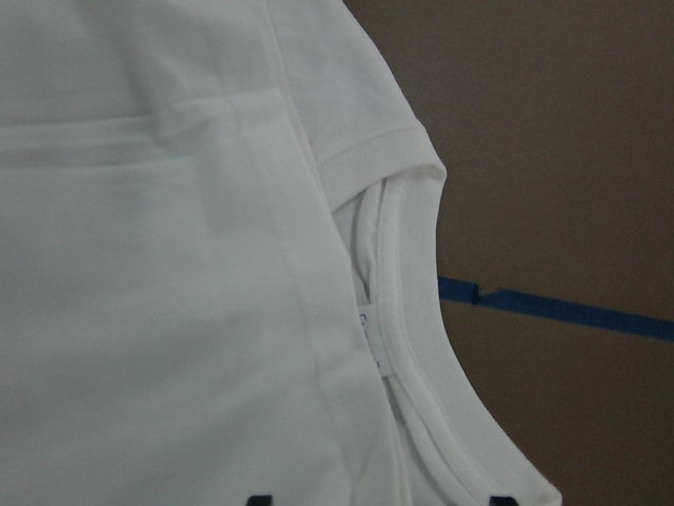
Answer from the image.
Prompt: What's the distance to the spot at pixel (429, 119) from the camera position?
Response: About 0.238 m.

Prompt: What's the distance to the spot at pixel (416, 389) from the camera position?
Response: About 0.197 m.

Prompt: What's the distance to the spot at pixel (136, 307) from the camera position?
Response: About 0.178 m.

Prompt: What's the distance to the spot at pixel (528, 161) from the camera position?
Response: About 0.245 m.

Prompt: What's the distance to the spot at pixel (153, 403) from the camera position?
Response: About 0.170 m.

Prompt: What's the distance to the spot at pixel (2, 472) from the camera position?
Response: About 0.155 m.

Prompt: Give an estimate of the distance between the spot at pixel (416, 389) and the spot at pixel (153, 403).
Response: About 0.100 m.

